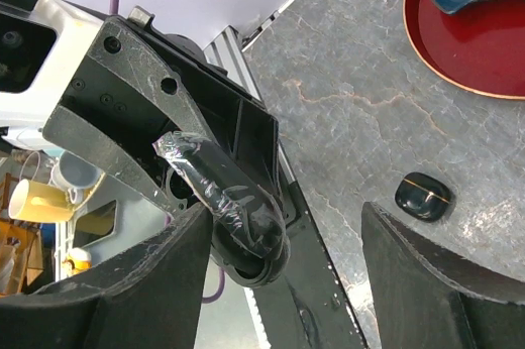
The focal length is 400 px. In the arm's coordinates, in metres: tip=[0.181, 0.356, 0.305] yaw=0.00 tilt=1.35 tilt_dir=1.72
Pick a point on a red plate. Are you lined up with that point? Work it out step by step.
Red plate: pixel (512, 48)
Where the gripper would land if lowered vertically: (467, 285)
Error right in the picture: about 0.091 m
Error up in the picture: about 0.227 m
Picture right, in the arm's axes = (cos(yaw), sin(yaw)) = (cos(0.00), sin(0.00)) = (1.000, 0.000)
Picture up, in the arm's axes = (-sin(yaw), cos(yaw)) = (0.000, 1.000)
Move = error right * picture right + error up * picture up = 0.091 * (1.000, 0.000) + 0.227 * (0.000, 1.000) = (0.091, 0.227) m
New position = tip + move = (0.181, 0.356) + (0.091, 0.227) = (0.272, 0.583) m
Length of the move = sqrt(0.091^2 + 0.227^2) = 0.245 m
Lined up (within 0.02 m)? 0.245 >= 0.02, so no
